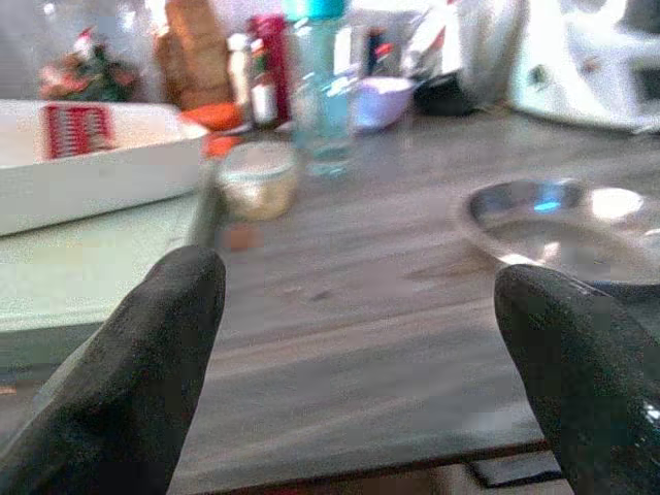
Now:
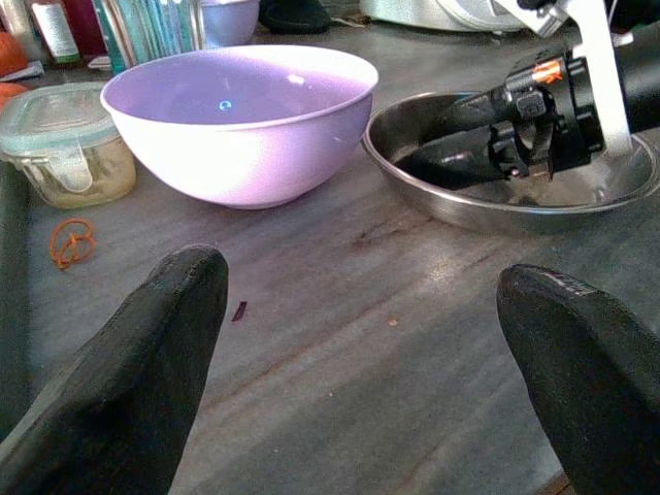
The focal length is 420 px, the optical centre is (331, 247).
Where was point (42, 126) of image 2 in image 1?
[243, 167]
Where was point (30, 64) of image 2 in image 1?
[243, 123]
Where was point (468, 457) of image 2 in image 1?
[426, 403]
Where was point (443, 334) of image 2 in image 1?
[447, 339]
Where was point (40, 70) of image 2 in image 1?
[249, 128]
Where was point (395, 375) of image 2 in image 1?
[402, 352]
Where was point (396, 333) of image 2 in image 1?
[415, 330]
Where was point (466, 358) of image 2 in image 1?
[455, 355]
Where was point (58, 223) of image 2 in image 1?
[235, 226]
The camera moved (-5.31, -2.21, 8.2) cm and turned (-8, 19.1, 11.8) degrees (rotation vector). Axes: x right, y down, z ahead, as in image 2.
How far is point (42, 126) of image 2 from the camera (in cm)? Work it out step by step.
In image 1: (243, 167)
Lens distortion: small
Corrected for the turn = (243, 167) rotated by (8, -19.1, -11.8) degrees = (48, 127)
Shift in x = 48 − 42 = 6 px, too small to triangulate
Estimated depth ≈ 21.8 cm
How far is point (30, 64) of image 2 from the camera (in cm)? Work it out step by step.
In image 1: (243, 123)
Lens distortion: small
Corrected for the turn = (243, 123) rotated by (8, -19.1, -11.8) degrees = (32, 72)
Shift in y = 72 − 64 = 8 px, too small to triangulate
Estimated depth ≈ 45.5 cm
